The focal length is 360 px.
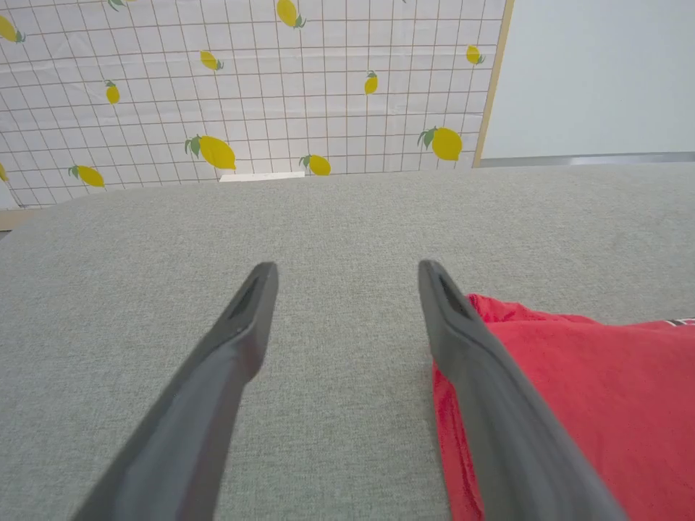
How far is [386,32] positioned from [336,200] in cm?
60.1

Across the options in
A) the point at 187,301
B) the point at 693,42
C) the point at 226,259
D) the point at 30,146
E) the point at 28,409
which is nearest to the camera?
the point at 28,409

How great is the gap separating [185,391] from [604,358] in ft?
0.61

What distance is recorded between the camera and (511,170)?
0.44 metres

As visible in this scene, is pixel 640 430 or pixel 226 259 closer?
pixel 640 430

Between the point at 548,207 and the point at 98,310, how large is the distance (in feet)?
1.31

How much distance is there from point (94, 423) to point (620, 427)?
9.97 inches

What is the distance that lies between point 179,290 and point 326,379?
0.14m

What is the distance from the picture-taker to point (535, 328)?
182 millimetres

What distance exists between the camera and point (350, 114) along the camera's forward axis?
34.05 inches

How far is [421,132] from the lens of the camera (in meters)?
0.91

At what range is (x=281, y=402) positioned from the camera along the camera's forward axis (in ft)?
0.63

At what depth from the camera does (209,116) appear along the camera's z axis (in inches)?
32.78

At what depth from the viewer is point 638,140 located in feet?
3.86

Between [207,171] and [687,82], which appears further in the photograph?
[687,82]

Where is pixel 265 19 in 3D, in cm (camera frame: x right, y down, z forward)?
(-17.5, -51.6, 71.8)

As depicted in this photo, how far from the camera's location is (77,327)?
0.23 metres

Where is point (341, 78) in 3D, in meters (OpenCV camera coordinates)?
(-0.014, -0.429, 0.810)

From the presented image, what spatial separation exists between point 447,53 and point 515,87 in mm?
349

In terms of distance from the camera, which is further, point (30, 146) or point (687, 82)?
point (687, 82)

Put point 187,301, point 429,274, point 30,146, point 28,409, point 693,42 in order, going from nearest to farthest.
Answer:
1. point 429,274
2. point 28,409
3. point 187,301
4. point 30,146
5. point 693,42

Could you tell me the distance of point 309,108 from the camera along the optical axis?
84.6 cm

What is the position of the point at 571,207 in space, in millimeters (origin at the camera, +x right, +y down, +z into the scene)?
(219, -53, 349)
